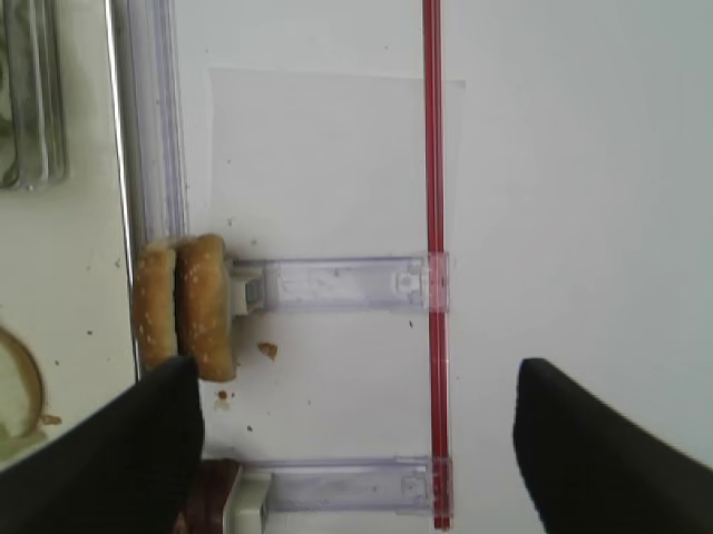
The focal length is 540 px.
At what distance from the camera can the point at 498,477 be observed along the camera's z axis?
13.89 inches

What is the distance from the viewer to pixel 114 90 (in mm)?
335

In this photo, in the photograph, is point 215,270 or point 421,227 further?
point 421,227

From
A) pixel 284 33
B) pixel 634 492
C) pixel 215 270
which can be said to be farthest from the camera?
pixel 284 33

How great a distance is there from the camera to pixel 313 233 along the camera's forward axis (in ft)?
1.124

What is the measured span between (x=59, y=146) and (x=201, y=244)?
4.94 inches

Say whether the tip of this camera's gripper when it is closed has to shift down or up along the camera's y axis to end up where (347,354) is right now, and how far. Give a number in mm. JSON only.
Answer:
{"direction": "down", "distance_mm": 34}

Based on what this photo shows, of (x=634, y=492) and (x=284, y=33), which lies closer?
(x=634, y=492)

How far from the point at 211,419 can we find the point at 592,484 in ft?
1.021

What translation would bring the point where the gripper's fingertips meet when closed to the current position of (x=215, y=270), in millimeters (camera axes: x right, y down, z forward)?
(-72, -22, 155)

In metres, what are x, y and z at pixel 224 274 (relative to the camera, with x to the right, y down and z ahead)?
(-0.069, 0.012, 0.278)

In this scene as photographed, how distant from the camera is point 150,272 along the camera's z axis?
26.2 centimetres

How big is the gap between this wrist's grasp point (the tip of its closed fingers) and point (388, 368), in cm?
23.4

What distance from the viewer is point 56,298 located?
35.1 centimetres

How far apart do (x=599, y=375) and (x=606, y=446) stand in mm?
291

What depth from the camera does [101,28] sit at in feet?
1.093

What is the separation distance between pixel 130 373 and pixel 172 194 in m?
0.119

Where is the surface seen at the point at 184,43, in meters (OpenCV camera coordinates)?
(-0.107, -0.126, 0.334)

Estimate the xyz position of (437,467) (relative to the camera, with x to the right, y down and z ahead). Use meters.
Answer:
(0.050, 0.141, 0.353)

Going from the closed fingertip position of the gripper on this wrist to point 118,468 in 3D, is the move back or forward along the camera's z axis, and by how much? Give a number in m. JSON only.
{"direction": "back", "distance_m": 0.036}

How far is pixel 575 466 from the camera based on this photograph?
0.297 ft

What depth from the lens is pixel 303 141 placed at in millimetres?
338

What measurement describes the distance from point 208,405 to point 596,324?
25.2 cm

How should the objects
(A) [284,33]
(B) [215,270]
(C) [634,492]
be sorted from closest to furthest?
(C) [634,492] < (B) [215,270] < (A) [284,33]

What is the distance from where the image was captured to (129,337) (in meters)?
0.351

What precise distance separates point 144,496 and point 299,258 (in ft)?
0.837

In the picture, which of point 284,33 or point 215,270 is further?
point 284,33
